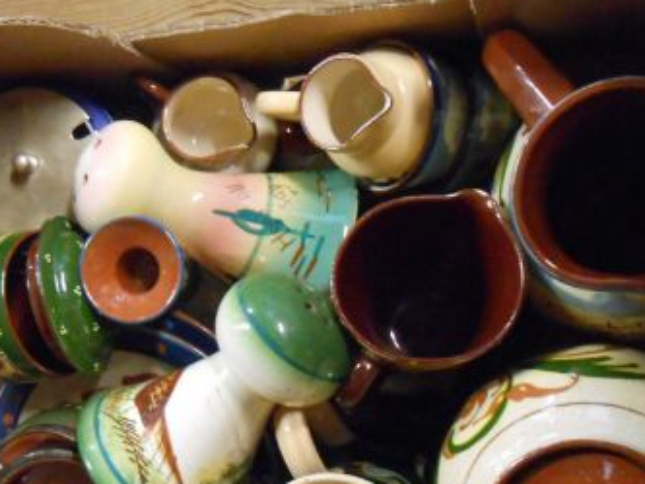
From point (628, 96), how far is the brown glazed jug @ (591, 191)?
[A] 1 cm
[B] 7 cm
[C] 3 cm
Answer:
B
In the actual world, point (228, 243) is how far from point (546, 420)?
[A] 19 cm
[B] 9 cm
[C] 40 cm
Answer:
A
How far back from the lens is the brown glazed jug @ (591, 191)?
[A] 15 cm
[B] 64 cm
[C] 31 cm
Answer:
B
